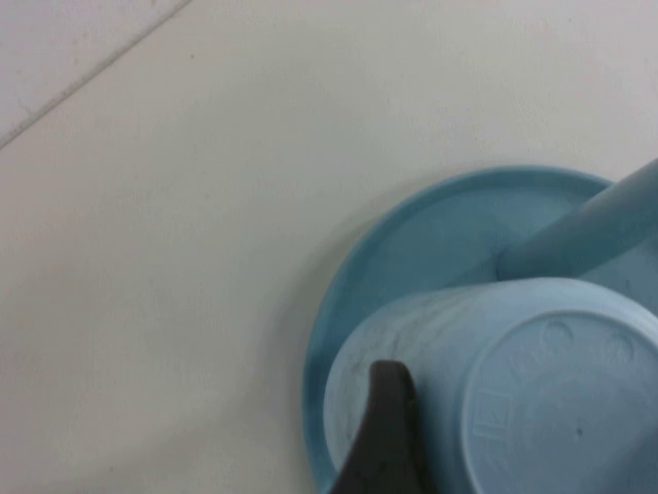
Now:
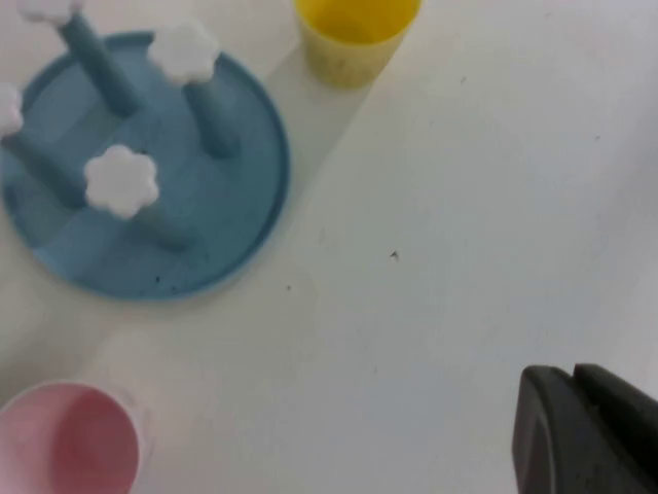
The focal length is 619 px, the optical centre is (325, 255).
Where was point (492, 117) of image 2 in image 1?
out of view
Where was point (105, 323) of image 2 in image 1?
out of view
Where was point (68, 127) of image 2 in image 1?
[416, 272]
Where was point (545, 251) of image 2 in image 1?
out of view
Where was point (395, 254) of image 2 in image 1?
out of view
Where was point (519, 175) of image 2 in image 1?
out of view
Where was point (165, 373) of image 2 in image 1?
out of view
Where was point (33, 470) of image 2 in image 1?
out of view
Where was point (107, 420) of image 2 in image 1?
out of view
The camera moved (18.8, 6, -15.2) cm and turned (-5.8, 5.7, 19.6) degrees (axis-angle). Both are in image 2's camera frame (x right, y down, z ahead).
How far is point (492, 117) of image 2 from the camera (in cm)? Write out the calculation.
Same point in image 1: out of view, so can't triangulate
Depth by eye ≈ 45.6 cm
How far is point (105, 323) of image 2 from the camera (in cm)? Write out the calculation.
Same point in image 1: out of view, so can't triangulate
Depth by eye ≈ 41.3 cm
